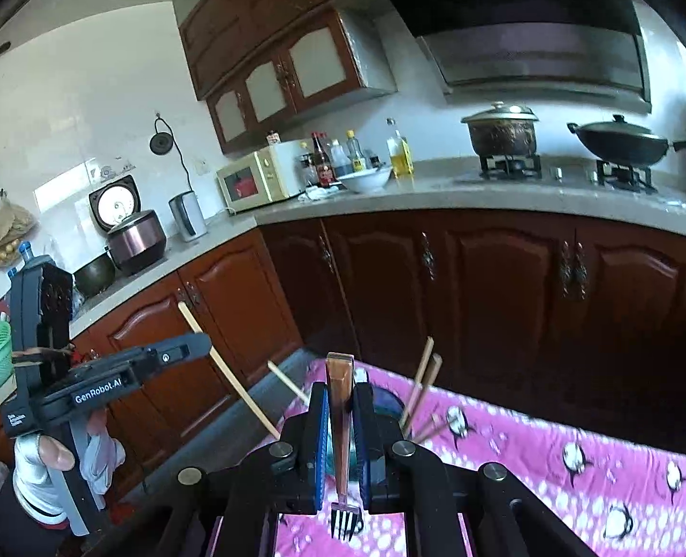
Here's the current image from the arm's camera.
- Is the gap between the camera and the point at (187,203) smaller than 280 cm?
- Yes
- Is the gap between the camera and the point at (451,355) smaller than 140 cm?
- Yes
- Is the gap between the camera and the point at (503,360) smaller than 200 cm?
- Yes
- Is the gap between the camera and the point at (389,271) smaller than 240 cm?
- Yes
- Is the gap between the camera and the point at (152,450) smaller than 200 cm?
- Yes
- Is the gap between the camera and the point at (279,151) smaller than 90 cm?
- No
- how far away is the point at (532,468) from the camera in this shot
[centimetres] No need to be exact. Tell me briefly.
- Looks like 27 cm.
